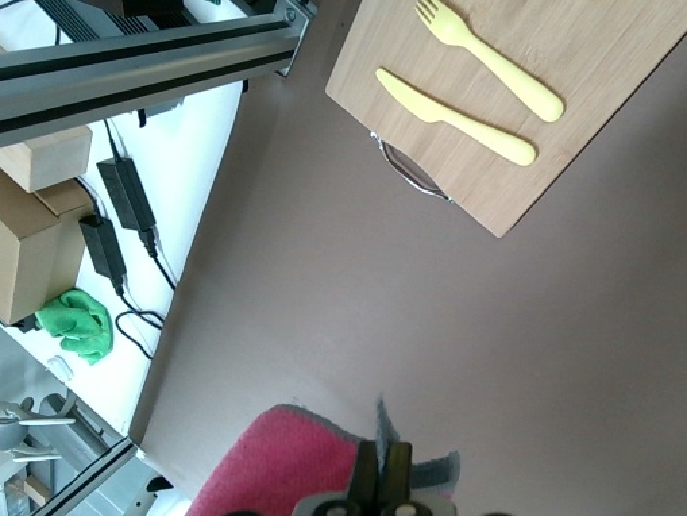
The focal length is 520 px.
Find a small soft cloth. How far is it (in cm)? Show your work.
Position in the image: (74, 315)
Opposite edges: (55, 299), (108, 352)
Apparent size = √((108 − 55)² + (352 − 299)²) = 75 px
Real size ≈ 14.6 cm
Distance from the camera = focal length × real size ÷ apparent size = 520 × 14.6 ÷ 75 = 101.2 cm
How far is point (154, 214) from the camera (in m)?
0.80
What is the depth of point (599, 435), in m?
0.61
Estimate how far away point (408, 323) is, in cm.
66.3
